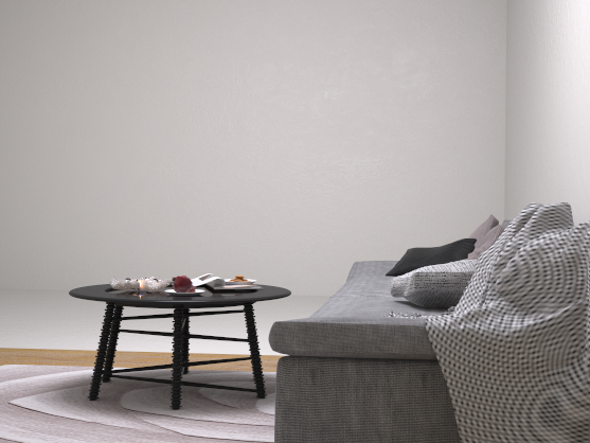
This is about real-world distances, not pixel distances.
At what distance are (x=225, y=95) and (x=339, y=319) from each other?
6590 millimetres

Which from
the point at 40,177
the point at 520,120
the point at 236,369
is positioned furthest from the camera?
the point at 40,177

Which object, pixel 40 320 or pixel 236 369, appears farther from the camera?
pixel 40 320

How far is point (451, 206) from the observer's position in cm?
866

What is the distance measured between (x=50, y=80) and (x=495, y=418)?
7.55 m

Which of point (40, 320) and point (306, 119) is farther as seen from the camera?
point (306, 119)

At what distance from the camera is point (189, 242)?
8997mm

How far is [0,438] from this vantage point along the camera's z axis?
3258 mm

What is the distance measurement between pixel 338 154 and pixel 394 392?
20.8 ft

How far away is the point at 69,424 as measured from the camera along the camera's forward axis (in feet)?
11.4

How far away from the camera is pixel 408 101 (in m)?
8.70

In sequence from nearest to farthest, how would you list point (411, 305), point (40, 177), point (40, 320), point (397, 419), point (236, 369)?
point (397, 419), point (411, 305), point (236, 369), point (40, 320), point (40, 177)

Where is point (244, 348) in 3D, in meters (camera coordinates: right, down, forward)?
(-0.29, 0.73, 5.50)

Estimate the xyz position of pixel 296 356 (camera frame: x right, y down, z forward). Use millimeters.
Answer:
(4, 370, 2599)

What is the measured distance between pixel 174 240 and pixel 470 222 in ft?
9.21

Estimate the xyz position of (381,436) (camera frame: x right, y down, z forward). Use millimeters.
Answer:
(236, 580, 2553)

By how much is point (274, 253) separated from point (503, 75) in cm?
271

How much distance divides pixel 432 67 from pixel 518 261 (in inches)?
248

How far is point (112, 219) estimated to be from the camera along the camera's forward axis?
29.9 ft

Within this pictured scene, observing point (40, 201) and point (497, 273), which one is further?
point (40, 201)

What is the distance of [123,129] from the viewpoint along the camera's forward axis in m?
9.08

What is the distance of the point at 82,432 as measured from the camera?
3.34 meters

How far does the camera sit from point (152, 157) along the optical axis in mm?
9041
